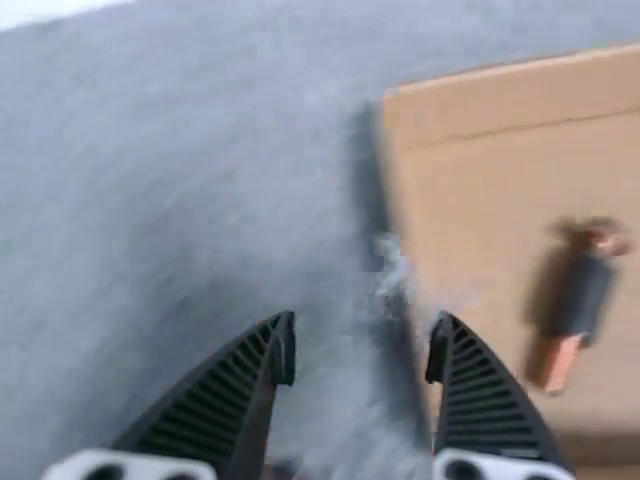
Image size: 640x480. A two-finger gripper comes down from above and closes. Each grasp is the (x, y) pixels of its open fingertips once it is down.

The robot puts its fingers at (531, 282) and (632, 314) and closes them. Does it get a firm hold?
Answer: Yes

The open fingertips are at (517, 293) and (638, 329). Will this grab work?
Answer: Yes

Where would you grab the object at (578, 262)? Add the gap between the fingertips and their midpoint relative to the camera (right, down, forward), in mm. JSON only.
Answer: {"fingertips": [[526, 290], [630, 325]], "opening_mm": 39, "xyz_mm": [97, 27, 180]}

